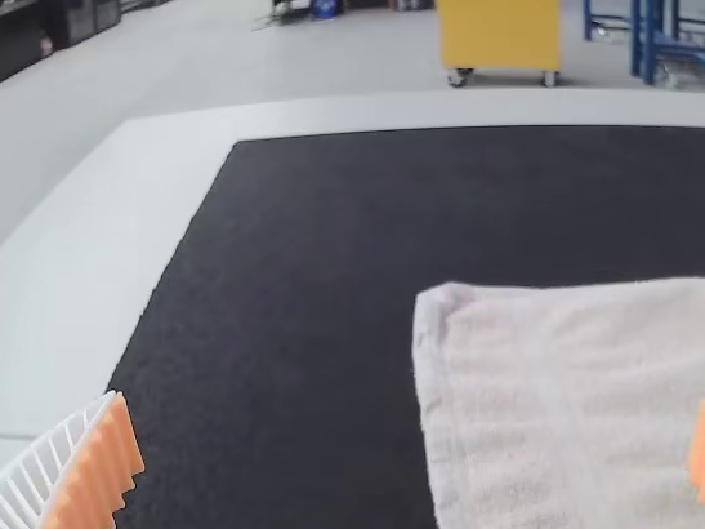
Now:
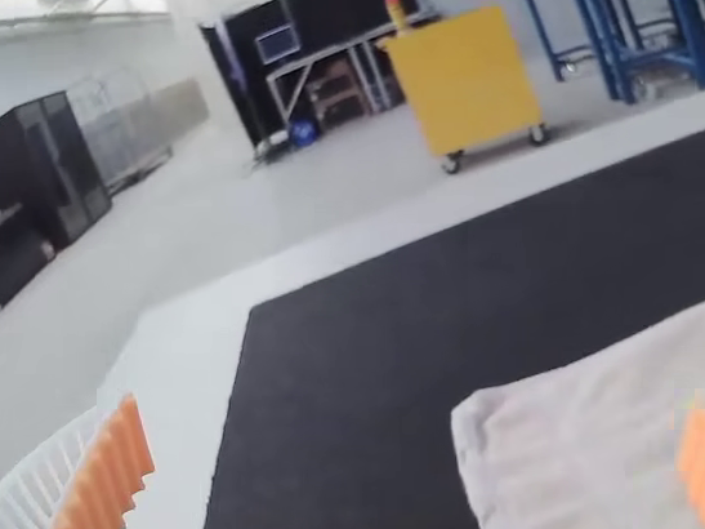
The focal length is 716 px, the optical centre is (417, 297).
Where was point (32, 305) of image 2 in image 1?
[15, 94]
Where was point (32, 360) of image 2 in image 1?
out of view
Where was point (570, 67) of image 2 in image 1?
[601, 31]
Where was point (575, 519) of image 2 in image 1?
[521, 439]
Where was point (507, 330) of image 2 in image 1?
[491, 236]
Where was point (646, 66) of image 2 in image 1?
[675, 56]
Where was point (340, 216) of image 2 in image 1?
[335, 92]
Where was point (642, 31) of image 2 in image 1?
[682, 24]
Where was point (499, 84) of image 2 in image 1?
[530, 21]
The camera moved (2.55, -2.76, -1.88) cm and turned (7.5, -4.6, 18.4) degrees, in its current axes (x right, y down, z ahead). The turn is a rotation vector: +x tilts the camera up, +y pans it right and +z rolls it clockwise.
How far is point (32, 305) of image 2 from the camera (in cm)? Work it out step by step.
Same point in image 1: (15, 94)
Lens distortion: too large to triangulate
Depth ≈ 490.8 cm
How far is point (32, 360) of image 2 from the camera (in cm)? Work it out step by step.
Same point in image 1: out of view, so can't triangulate
Depth ≈ 361.8 cm
